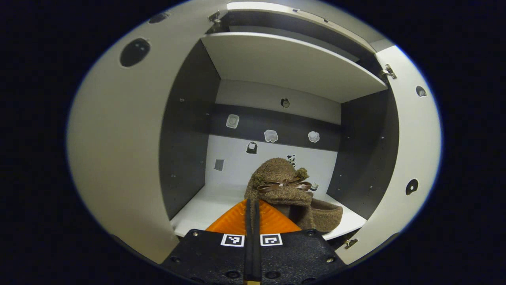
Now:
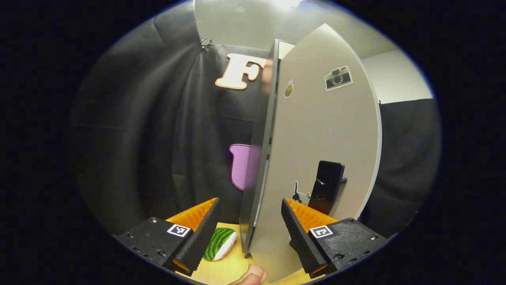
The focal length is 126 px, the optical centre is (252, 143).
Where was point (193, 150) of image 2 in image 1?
hidden
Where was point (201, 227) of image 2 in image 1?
on the gripper
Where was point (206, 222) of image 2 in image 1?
on the gripper
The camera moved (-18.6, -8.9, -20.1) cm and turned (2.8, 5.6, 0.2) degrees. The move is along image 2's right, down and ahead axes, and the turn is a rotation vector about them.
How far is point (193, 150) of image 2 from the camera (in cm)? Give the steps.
In image 1: hidden, so can't triangulate
Depth by eye ≈ 61.1 cm
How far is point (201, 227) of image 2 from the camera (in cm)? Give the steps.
In image 1: it moves with the camera, so can't triangulate
Depth by eye ≈ 7.4 cm
